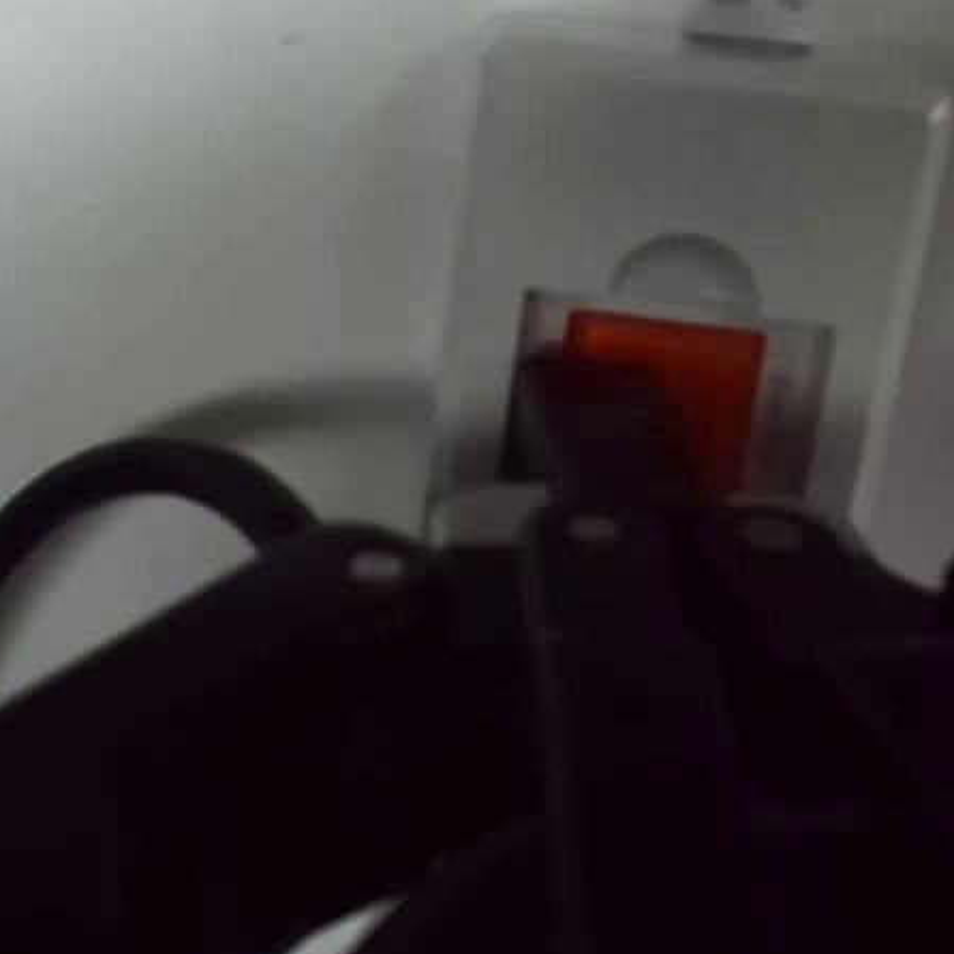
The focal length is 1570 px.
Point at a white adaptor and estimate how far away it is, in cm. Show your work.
Pixel: (700, 185)
Edges: (459, 253), (910, 318)
Apparent size = √((910 - 459)² + (318 - 253)²) = 456 px
Actual size ≈ 5.2 cm
Depth = focal length · actual size / apparent size = 1570 · 5.2 / 456 = 17.9 cm
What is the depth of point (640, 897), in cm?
7.9
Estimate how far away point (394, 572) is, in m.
0.12
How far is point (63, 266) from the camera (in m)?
0.21
